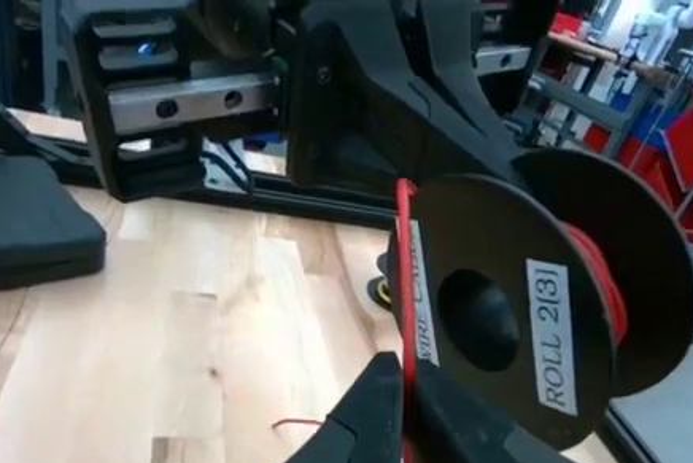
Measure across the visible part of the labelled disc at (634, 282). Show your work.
Actual size ~ 5.3 cm
Edge pixels: (577, 152), (672, 367)
Size in pixels = sqrt((672 - 577)**2 + (367 - 152)**2) = 235 px
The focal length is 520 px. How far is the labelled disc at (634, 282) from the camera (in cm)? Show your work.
Distance = focal length * actual size / size in pixels = 520 * 5.3 / 235 = 11.7 cm
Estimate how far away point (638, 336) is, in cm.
11.7
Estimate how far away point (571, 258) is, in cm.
9.7
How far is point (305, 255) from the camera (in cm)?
55.3
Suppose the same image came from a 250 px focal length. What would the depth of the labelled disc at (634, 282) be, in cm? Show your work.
Distance = focal length * actual size / size in pixels = 250 * 5.3 / 235 = 5.6 cm
